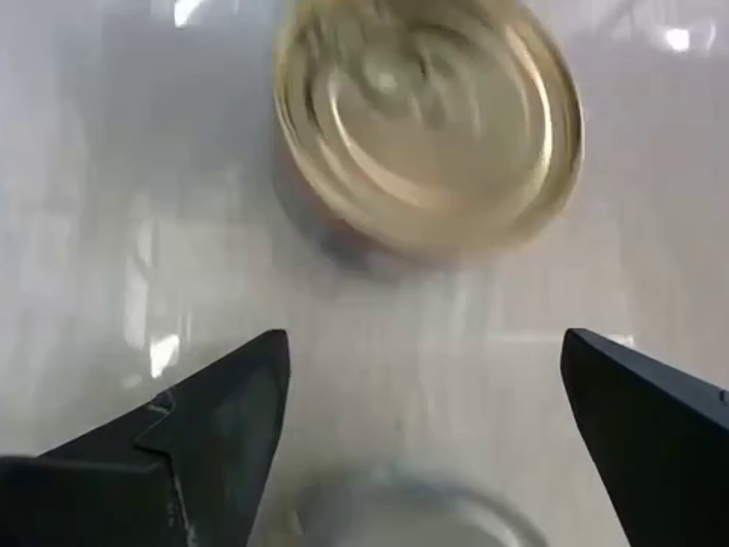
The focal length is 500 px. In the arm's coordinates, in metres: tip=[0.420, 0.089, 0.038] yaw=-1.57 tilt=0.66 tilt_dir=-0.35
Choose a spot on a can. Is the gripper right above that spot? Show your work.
Can: at (429, 111)
Where the gripper would land: (384, 371)
Error right in the picture ≈ -0.001 m
Error up in the picture ≈ 0.062 m
Picture right, in the arm's axes = (cos(yaw), sin(yaw)) = (cos(-1.57), sin(-1.57)) = (0.001, -1.000)
Picture up, in the arm's axes = (-sin(yaw), cos(yaw)) = (1.000, 0.001)
Move = error right * picture right + error up * picture up = -0.001 * (0.001, -1.000) + 0.062 * (1.000, 0.001) = (0.062, 0.001) m
New position = tip + move = (0.420, 0.089) + (0.062, 0.001) = (0.482, 0.090) m
Length of the move = sqrt(0.062^2 + 0.001^2) = 0.062 m
Lined up (within 0.02 m)? 0.062 >= 0.02, so no
